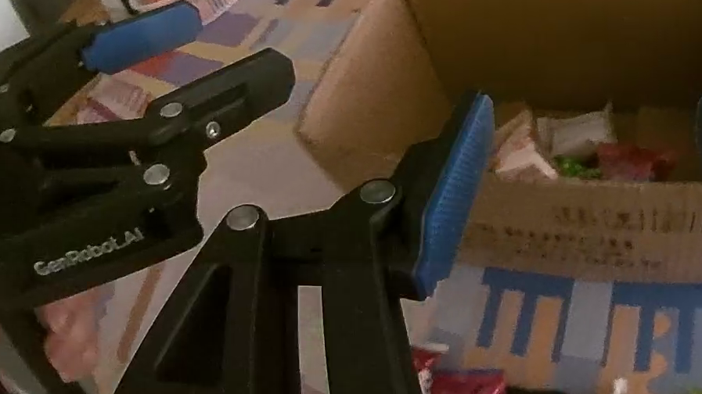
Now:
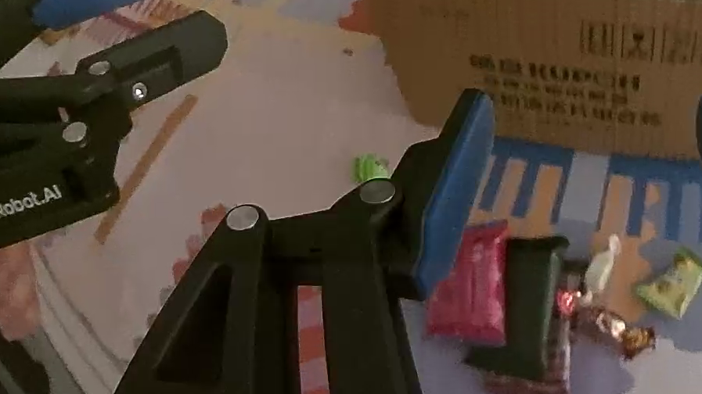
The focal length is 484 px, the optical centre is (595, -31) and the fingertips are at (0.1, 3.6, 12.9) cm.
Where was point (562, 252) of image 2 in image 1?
out of view
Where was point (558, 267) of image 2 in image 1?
out of view
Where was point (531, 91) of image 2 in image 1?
[524, 215]
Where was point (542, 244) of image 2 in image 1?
out of view
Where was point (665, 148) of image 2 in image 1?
[672, 278]
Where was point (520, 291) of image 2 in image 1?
out of view
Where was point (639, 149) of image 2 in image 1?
[645, 276]
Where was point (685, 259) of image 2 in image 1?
out of view
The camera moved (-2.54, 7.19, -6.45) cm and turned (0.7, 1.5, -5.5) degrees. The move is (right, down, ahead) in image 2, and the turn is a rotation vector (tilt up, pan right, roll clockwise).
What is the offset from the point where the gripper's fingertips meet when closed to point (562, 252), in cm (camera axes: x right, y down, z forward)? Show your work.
Same point in image 1: out of view, so can't triangulate
Depth ≈ 24.1 cm
Right of the camera ≈ -1.9 cm
Down from the camera ≈ 16.1 cm
Offset = (right, down, depth) − fingertips = (-1.9, 16.1, 24.1) − (0.1, 3.6, 12.9) = (-2.0, 12.5, 11.2) cm
Would closing now pinch that exact spot? no
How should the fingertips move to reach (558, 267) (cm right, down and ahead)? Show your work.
Same point in image 1: out of view, so can't triangulate
Depth ≈ 23.3 cm
Right of the camera ≈ -2.1 cm
Down from the camera ≈ 16.7 cm
Offset = (right, down, depth) − fingertips = (-2.1, 16.7, 23.3) − (0.1, 3.6, 12.9) = (-2.2, 13.1, 10.4) cm
Would closing now pinch that exact spot? no
